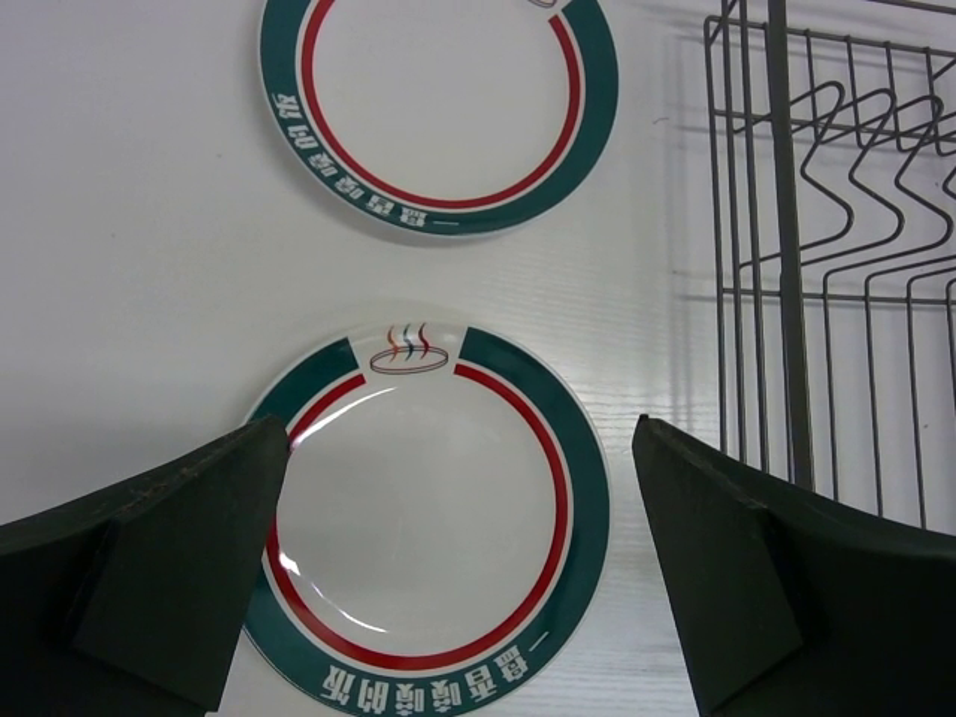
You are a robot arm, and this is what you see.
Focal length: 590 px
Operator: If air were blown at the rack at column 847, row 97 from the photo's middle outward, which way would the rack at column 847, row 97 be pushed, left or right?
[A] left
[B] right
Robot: B
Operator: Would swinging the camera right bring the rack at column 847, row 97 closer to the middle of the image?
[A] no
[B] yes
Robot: B
